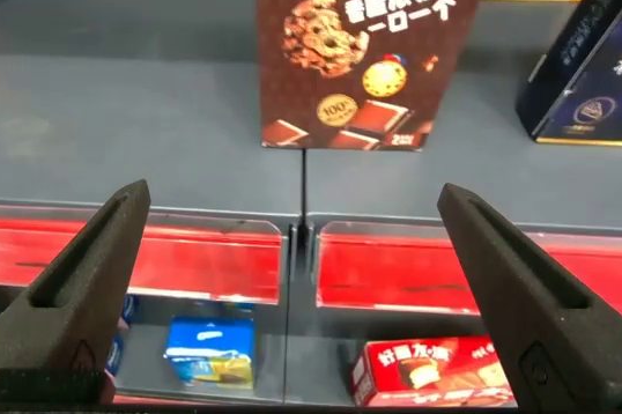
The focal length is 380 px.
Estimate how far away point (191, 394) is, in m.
0.50
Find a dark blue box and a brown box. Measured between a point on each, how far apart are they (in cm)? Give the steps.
Dark blue box: at (578, 108), depth ≈ 19.7 cm
Brown box: at (360, 53), depth ≈ 16.9 cm
Gap across the image ≈ 12.3 cm
Depth gap = 19.7 - 16.9 = 2.8 cm
Total distance = sqrt(gap across the image^2 + depth gap^2) = sqrt(12.3^2 + 2.8^2) = 12.6 cm
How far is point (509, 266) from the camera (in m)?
0.09
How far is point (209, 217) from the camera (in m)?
0.19
